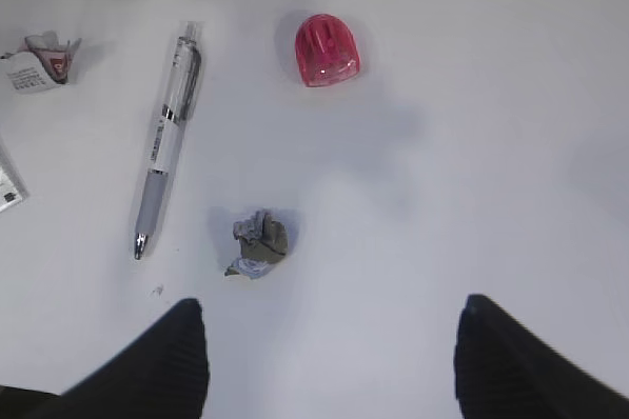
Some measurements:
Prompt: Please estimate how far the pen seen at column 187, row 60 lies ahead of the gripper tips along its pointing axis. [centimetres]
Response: 23.0 centimetres

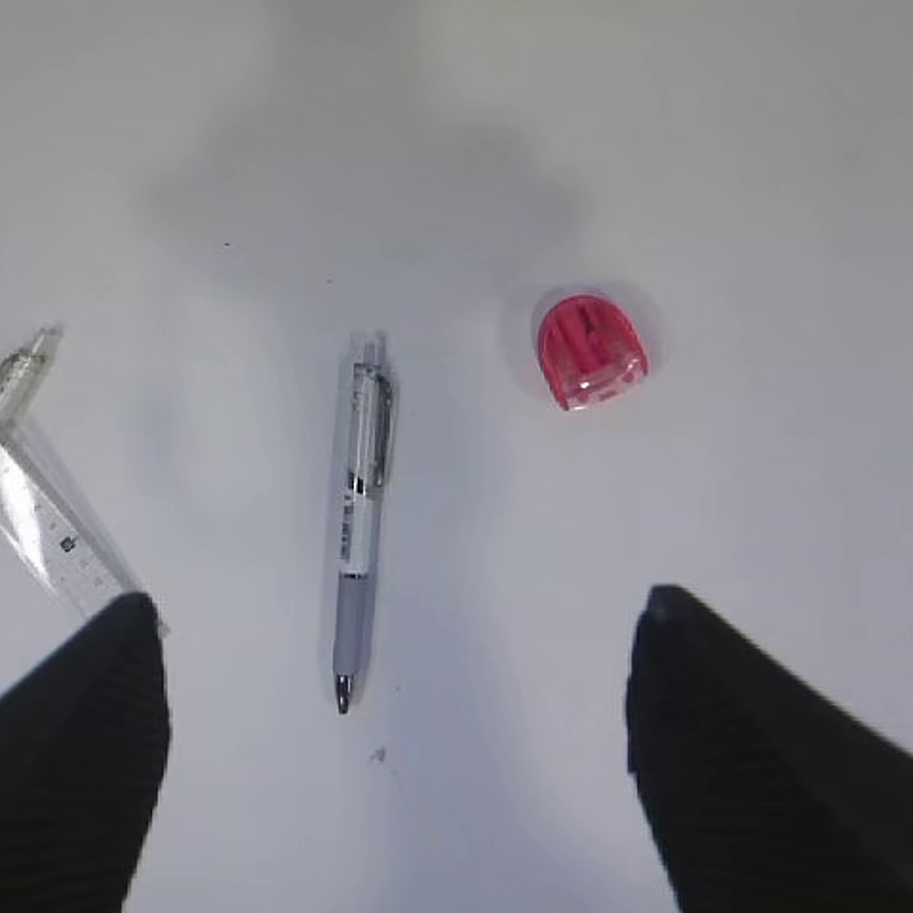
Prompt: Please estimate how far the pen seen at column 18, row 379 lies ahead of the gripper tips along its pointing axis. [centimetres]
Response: 27.2 centimetres

